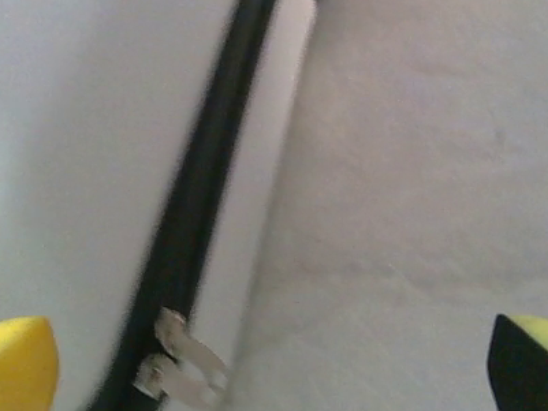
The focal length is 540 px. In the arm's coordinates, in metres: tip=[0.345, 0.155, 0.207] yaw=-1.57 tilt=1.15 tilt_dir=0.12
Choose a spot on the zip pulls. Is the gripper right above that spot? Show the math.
Zip pulls: at (174, 366)
Where the gripper would land: below the image
Gap right in the image ≈ -0.066 m
Gap up in the image ≈ 0.029 m
Image right, in the arm's axes = (cos(yaw), sin(yaw)) = (cos(-1.57), sin(-1.57)) = (0.001, -1.000)
Image up, in the arm's axes = (-sin(yaw), cos(yaw)) = (1.000, 0.001)
Move = gap right × image right + gap up × image up = -0.066 × (0.001, -1.000) + 0.029 × (1.000, 0.001) = (0.029, 0.066) m
Target = tip + move = (0.345, 0.155) + (0.029, 0.066) = (0.374, 0.221) m
Distance to move = √(0.029² + 0.066²) = 0.072 m
Lined up (within 0.02 m)? 0.072 ≥ 0.02, so no
